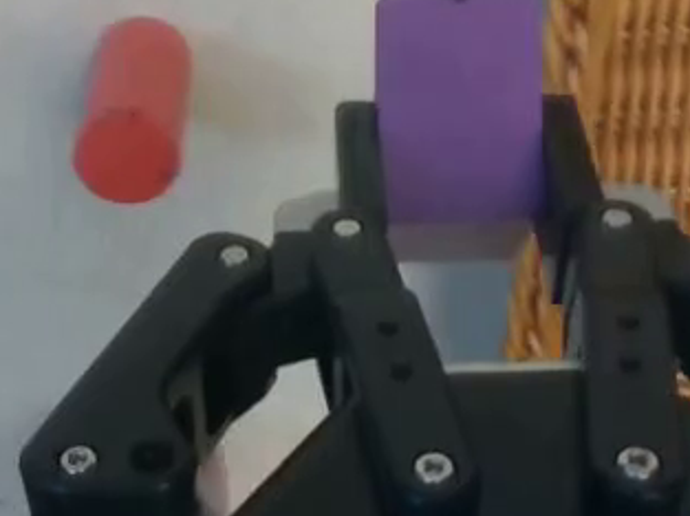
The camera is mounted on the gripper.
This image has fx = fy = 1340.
the spot at pixel (38,7) camera depth	40.1 cm
3D dist the purple block at (459,106) to the spot at pixel (87,135)	16.5 cm
deeper object, the spot at pixel (9,446) vs the purple block at (459,106)	the spot at pixel (9,446)
extra depth of the spot at pixel (45,265) over the spot at pixel (417,215)	23.8 cm
estimated depth of the spot at pixel (29,395)	48.5 cm
range to the spot at pixel (91,16)	40.4 cm
Distance (the spot at pixel (29,395), the spot at pixel (38,7))	15.2 cm
